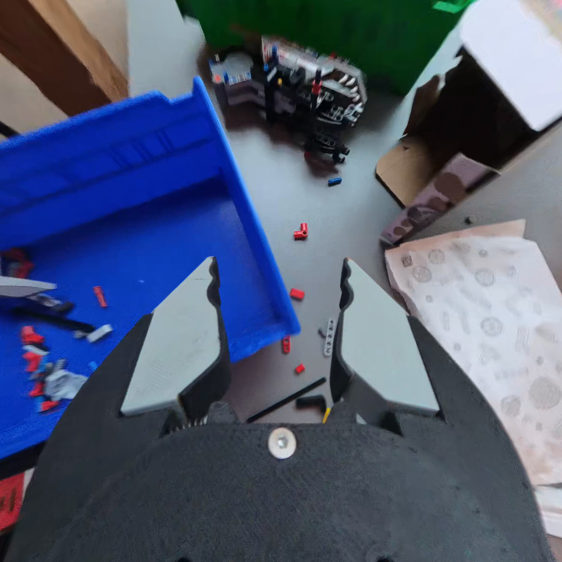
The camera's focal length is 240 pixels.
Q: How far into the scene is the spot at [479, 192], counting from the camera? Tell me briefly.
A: Looking through the camera, the spot at [479, 192] is about 27.3 cm away.
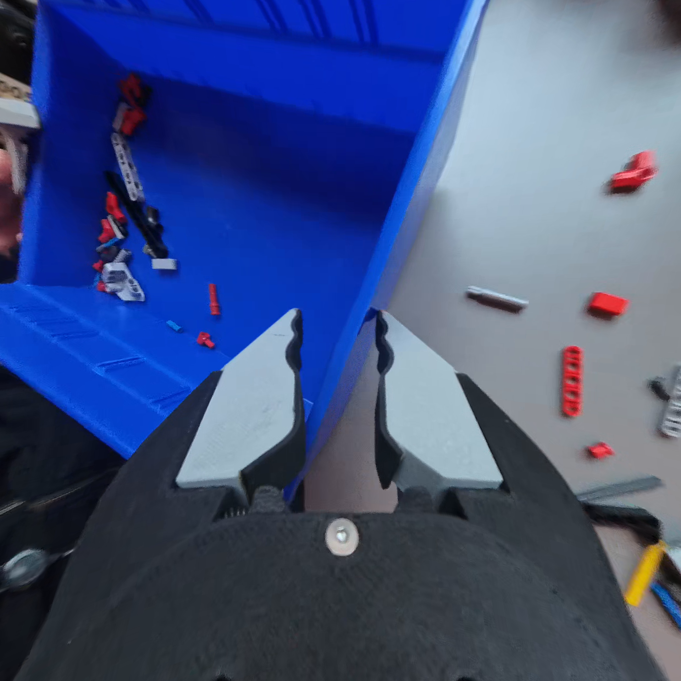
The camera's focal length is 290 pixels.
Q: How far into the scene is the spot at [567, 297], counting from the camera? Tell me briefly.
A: Looking through the camera, the spot at [567, 297] is about 16.5 cm away.
